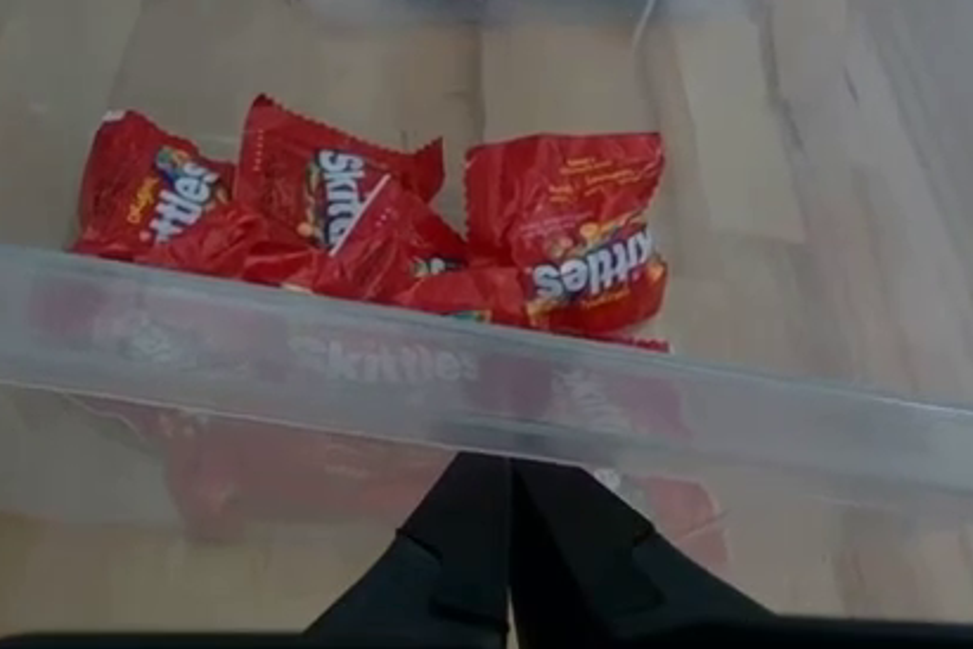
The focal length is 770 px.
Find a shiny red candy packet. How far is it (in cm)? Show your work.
Position in the image: (559, 188)
Endpoints: (470, 236), (650, 232)
Size in the image = sqrt((650 - 470)^2 + (236 - 232)^2) = 180 px
Physical size: about 6.0 cm
Depth = focal length * physical size / size in the image = 770 * 6.0 / 180 = 25.7 cm
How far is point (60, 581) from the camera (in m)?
0.198
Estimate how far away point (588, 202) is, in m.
0.244
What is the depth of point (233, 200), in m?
0.239
